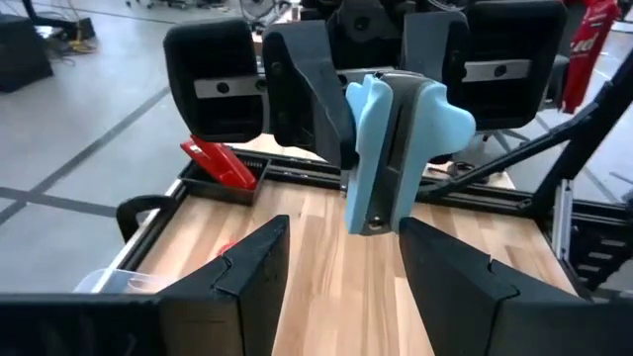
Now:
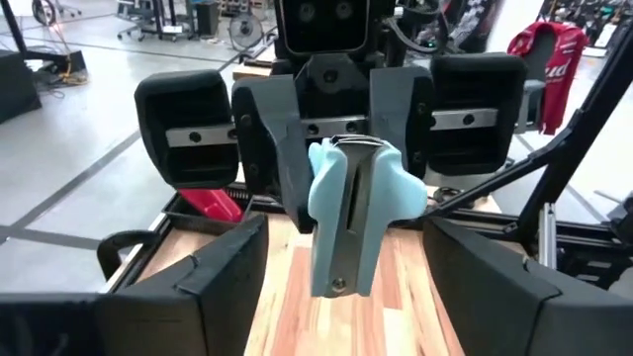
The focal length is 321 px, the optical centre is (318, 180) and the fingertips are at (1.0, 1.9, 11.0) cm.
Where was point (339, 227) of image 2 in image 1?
[380, 162]
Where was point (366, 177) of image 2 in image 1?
[408, 113]
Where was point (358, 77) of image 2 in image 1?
[388, 26]
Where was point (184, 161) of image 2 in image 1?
[211, 113]
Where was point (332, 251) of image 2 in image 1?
[372, 188]
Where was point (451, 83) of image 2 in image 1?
[484, 33]
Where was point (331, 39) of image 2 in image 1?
out of view
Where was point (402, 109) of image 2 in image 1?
[437, 54]
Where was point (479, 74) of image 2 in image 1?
[515, 22]
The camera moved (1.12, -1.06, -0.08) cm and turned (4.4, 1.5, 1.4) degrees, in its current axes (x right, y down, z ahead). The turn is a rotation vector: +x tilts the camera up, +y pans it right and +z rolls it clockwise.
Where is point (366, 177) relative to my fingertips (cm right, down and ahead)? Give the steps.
Match in image 1: (408, 113)
Lens distortion: small
Corrected for the turn = (408, 113) rotated by (-4.4, -1.5, -1.4) degrees = (397, 137)
Parallax in y = 137 - 177 = -40 px
Pixels from centre = 137 - 180 = -43 px
Depth = (focal length * move down - pixels from centre * move ahead) / parallax = (321 * (-1.06) - (-43) * (-0.08)) / (-40) = (-340.26 - 3.44) / (-40) = -343.7 / (-40) = 8.6 cm
Right of the camera = (x - centre x) * depth / focal length = (366 - 318) * 8.6 / 321 = 1.3 cm
Down from the camera = (y - centre y) * depth / focal length = (177 - 180) * 8.6 / 321 = -0.1 cm
From the fingertips = (right, down, depth) - fingertips = (1.3, -0.1, 8.6) - (1.0, 1.9, 11.0) = (0.3, -2.0, -2.4) cm
Between the fingers? no
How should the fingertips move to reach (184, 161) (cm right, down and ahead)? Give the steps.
Match in image 1: (211, 113)
Lens distortion: small
Corrected for the turn = (211, 113) rotated by (-4.4, -1.5, -1.4) degrees = (202, 141)
Parallax in y = 141 - 161 = -20 px
Pixels from centre = 141 - 180 = -39 px
Depth = (focal length * move down - pixels from centre * move ahead) / parallax = (321 * (-1.06) - (-39) * (-0.08)) / (-20) = (-340.26 - 3.12) / (-20) = -343.38 / (-20) = 17.2 cm
Right of the camera = (x - centre x) * depth / focal length = (184 - 318) * 17.2 / 321 = -7.2 cm
Down from the camera = (y - centre y) * depth / focal length = (161 - 180) * 17.2 / 321 = -1.0 cm
From the fingertips = (right, down, depth) - fingertips = (-7.2, -1.0, 17.2) - (1.0, 1.9, 11.0) = (-8.2, -2.9, 6.2) cm
Between the fingers? no
